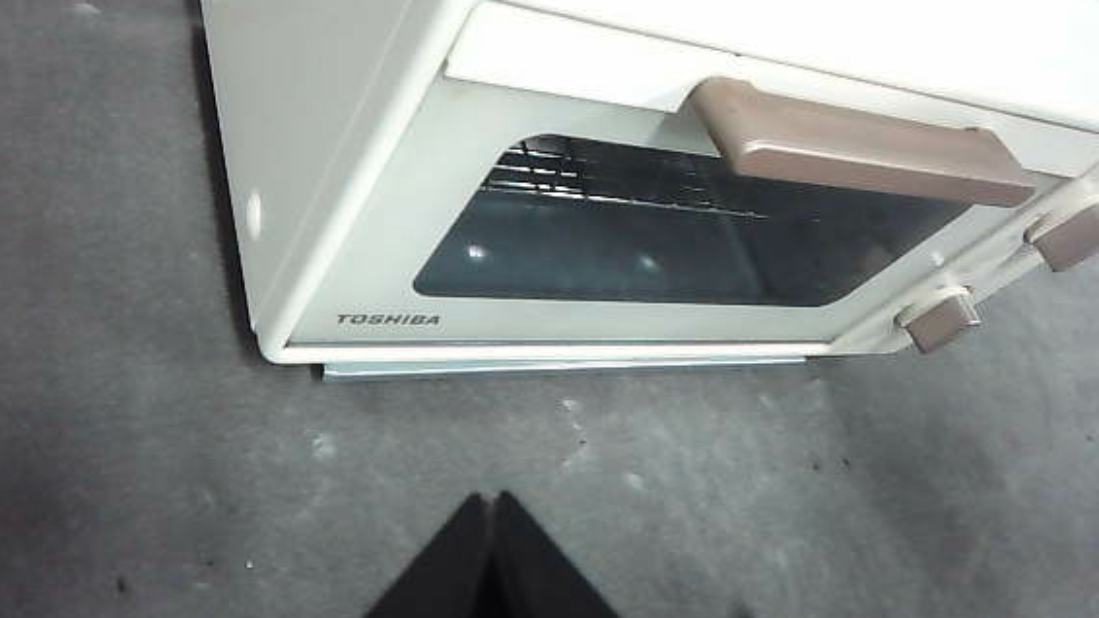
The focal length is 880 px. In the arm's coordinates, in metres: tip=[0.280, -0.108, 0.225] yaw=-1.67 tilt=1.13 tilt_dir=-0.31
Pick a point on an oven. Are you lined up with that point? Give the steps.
Oven: pixel (633, 131)
Where the gripper would land, going straight down: below the image
Error right in the image ~ 0.055 m
Error up in the image ~ 0.147 m
Image right, in the arm's axes = (cos(yaw), sin(yaw)) = (cos(-1.67), sin(-1.67)) = (-0.099, -0.995)
Image up, in the arm's axes = (-sin(yaw), cos(yaw)) = (0.995, -0.099)
Move = error right * image right + error up * image up = 0.055 * (-0.099, -0.995) + 0.147 * (0.995, -0.099) = (0.141, -0.069) m
Goal = tip + move = (0.280, -0.108) + (0.141, -0.069) = (0.421, -0.177) m
Length of the move = sqrt(0.141**2 + (-0.069)**2) = 0.157 m
Lined up (within 0.02 m)? 0.157 >= 0.02, so no
